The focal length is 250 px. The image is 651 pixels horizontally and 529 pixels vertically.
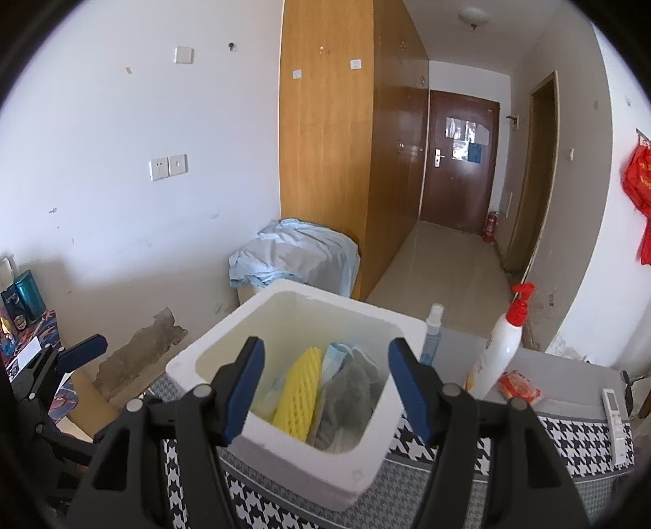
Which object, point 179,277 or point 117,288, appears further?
point 179,277

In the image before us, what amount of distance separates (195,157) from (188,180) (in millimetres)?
111

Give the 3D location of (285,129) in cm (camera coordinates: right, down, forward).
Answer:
(-24.3, -88.7, 129.8)

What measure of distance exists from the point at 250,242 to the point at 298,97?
0.906 m

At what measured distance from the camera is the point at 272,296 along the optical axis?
0.265 m

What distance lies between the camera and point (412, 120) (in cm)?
188.5

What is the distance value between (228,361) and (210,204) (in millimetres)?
1084

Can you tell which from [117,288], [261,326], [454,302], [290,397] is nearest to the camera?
[290,397]

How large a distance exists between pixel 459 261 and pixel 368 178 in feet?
5.655

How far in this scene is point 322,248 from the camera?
1.292 metres

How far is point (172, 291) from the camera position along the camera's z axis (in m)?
1.010

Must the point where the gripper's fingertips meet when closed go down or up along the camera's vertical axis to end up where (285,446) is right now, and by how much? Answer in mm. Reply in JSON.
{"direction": "down", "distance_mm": 67}

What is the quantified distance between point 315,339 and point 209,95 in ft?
3.889

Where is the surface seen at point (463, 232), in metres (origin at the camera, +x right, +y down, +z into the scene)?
(2.019, -0.656, 3.223)

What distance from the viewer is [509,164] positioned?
2384 mm

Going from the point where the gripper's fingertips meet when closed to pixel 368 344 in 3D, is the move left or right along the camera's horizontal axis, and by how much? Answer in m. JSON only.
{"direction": "right", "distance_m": 0.042}

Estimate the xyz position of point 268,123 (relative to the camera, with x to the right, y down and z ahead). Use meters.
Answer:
(-0.332, -0.891, 1.226)

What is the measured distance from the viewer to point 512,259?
2144mm

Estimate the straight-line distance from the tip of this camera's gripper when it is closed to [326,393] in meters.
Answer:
0.122

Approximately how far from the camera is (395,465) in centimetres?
23.2

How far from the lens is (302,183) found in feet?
4.692

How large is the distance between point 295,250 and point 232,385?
1.232 meters

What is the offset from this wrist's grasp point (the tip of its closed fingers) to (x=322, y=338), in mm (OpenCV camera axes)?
(-5, 32, 145)

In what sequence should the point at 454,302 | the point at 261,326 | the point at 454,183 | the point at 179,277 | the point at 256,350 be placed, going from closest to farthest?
the point at 256,350, the point at 261,326, the point at 179,277, the point at 454,302, the point at 454,183

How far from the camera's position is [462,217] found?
3.210 meters

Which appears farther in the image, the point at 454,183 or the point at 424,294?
the point at 454,183

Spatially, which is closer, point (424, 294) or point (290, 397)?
point (290, 397)
